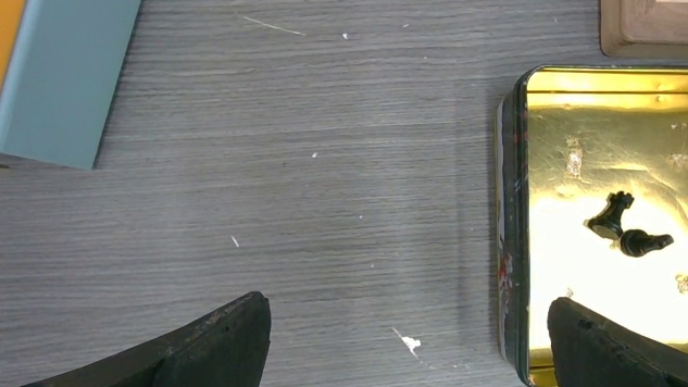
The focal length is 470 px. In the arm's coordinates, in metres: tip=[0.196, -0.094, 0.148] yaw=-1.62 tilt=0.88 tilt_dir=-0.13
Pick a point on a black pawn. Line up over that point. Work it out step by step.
Black pawn: pixel (605, 226)
Spot straight below the gripper: (388, 282)
Offset right in the picture ≈ 0.131 m
Offset up in the picture ≈ 0.033 m
Picture right, in the arm's axes = (cos(yaw), sin(yaw)) = (cos(-1.62), sin(-1.62)) = (-0.049, -0.999)
Picture up, in the arm's axes = (-sin(yaw), cos(yaw)) = (0.999, -0.049)
Move = offset right × picture right + offset up × picture up = 0.131 × (-0.049, -0.999) + 0.033 × (0.999, -0.049) = (0.027, -0.132) m
Target = tip + move = (0.196, -0.094) + (0.027, -0.132) = (0.223, -0.226) m
Distance to move = √(0.027² + (-0.132)²) = 0.135 m
Already lined up (within 0.02 m)? 0.135 ≥ 0.02, so no
